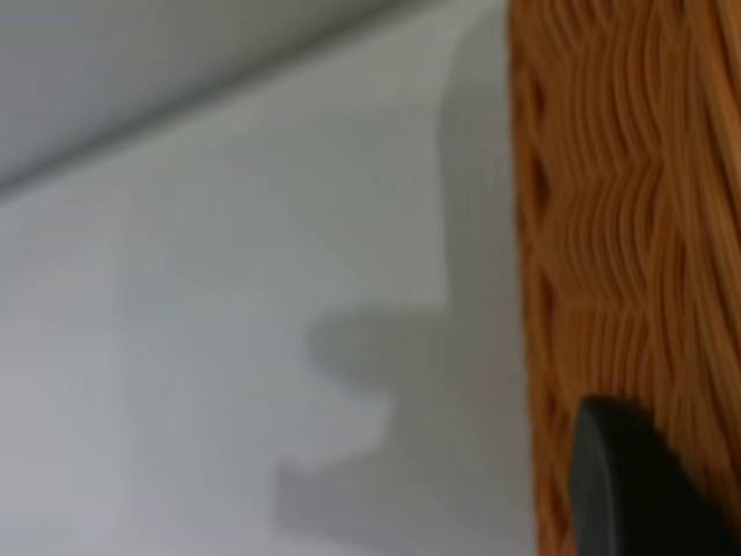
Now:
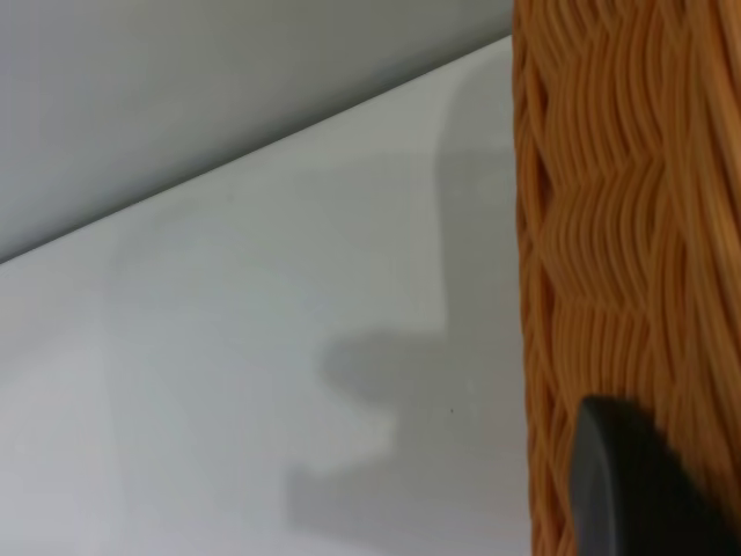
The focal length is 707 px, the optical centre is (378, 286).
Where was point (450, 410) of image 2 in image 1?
[422, 387]
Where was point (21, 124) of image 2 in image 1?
out of view
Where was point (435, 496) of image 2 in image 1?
[404, 481]
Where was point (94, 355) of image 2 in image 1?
[25, 322]
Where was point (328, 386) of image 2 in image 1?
[287, 359]
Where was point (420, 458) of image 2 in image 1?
[388, 439]
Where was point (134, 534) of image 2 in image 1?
[70, 521]
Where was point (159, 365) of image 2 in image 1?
[98, 334]
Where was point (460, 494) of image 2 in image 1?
[430, 478]
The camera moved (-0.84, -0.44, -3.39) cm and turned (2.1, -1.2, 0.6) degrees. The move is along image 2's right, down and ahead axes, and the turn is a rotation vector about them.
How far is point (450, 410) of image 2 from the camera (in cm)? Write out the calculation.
Match in image 1: (422, 387)
Lens distortion: small
Without the rotation = (422, 387) rotated by (-2.1, 1.2, -0.6) degrees = (438, 413)
Shift in x = 438 - 450 = -12 px
Pixels from centre = 438 - 378 = 60 px
Depth = (focal length · move right - pixels from centre · move ahead) / shift = (707 · (-0.84) - 60 · (-3.39)) / (-12) = (-593.88 - (-203.4)) / (-12) = -390.48 / (-12) = 32.5 cm
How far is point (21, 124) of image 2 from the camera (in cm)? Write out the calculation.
Match in image 1: out of view, so can't triangulate
Depth ≈ 31.1 cm
